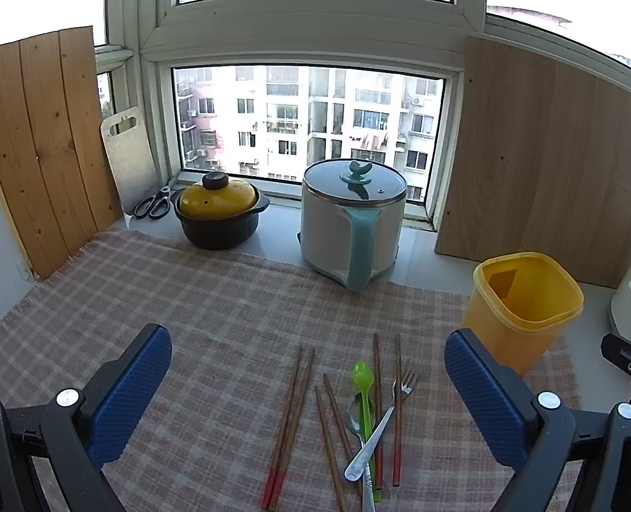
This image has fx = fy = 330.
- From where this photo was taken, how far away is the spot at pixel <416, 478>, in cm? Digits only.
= 28.3
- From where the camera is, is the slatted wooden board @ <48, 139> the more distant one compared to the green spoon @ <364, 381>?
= Yes.
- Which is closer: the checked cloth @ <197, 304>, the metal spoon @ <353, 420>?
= metal spoon
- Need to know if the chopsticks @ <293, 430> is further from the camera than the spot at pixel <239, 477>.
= Yes.
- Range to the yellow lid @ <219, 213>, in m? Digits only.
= 0.545
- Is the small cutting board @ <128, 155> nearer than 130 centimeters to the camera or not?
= Yes.
